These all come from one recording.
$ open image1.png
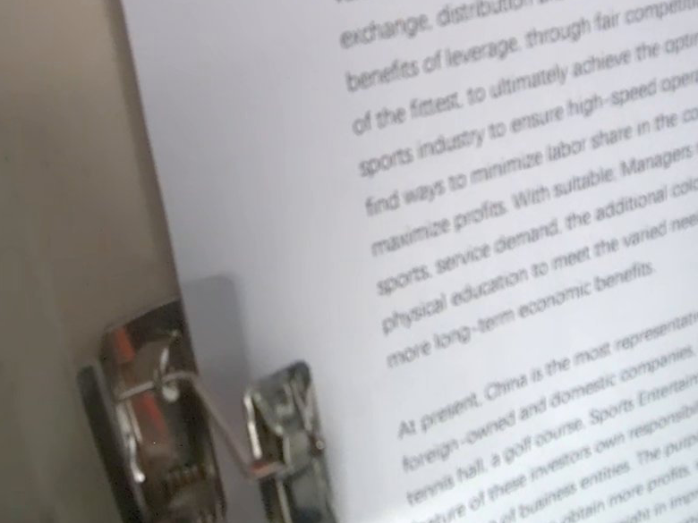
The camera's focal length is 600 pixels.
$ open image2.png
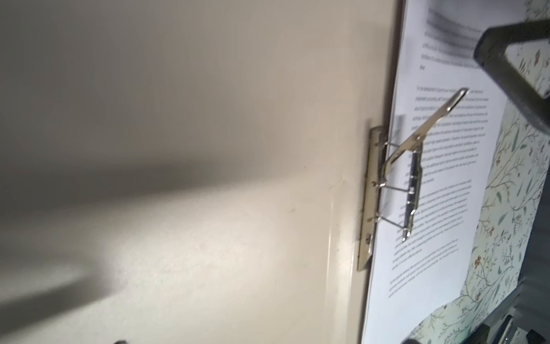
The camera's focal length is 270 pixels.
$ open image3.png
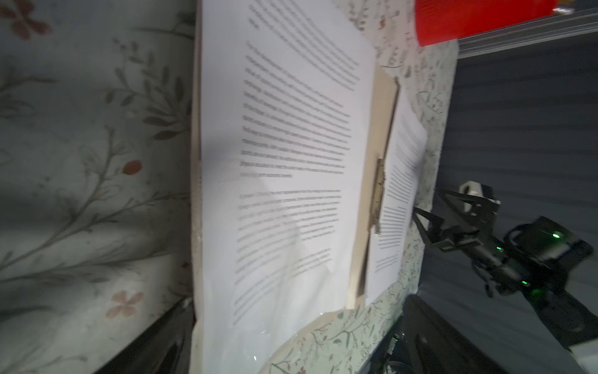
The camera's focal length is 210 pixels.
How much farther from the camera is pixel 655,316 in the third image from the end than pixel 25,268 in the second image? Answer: 0.052 metres
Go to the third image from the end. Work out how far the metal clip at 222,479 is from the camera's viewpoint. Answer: 0.099 metres
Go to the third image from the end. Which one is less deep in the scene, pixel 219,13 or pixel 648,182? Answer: pixel 219,13
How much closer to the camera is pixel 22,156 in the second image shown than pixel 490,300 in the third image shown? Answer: 0.529 metres
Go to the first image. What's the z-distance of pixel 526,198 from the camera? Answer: 0.120 metres
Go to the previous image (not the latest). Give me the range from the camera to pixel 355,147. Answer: 0.178 metres
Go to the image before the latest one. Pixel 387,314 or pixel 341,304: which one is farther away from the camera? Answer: pixel 387,314
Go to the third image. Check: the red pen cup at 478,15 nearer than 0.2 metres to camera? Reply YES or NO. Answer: NO
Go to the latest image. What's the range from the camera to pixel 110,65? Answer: 0.088 metres
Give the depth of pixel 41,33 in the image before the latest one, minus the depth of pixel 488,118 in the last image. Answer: -0.536 metres
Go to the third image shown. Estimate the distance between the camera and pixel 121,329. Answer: 0.105 metres
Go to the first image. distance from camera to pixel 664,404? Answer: 0.146 metres
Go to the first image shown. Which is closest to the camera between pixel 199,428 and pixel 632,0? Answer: pixel 199,428
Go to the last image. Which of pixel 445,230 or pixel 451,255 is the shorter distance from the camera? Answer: pixel 445,230
